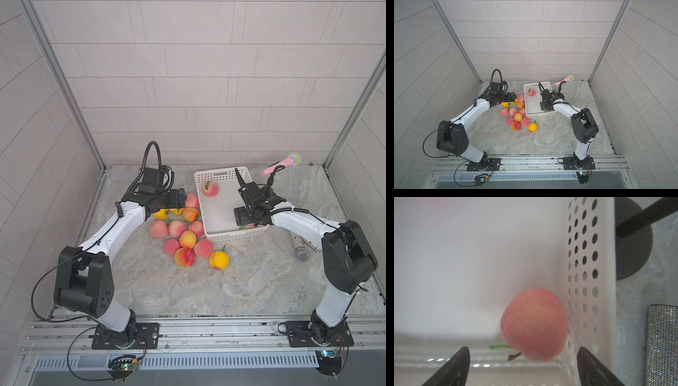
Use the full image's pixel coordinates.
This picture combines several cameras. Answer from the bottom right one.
Q: Is the silver microphone seen at (671, 346) positioned less than 100 mm from the arm's fingertips? Answer yes or no.
A: No.
